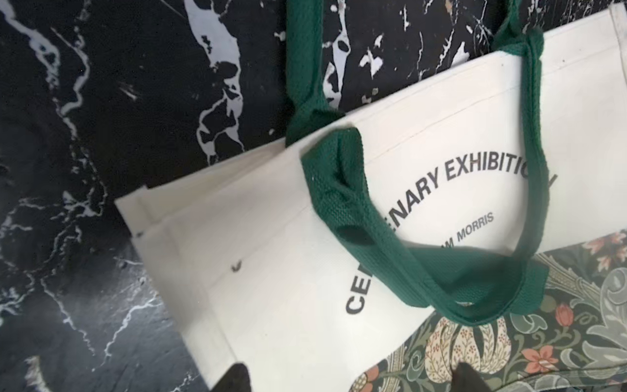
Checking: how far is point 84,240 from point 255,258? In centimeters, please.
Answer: 6.4
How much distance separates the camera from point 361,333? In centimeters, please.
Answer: 19.8
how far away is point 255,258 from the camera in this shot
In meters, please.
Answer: 0.159
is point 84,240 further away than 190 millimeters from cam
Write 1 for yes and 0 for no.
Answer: 0
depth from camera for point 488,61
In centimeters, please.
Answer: 20.8
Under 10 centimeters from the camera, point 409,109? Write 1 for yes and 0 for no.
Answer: 0
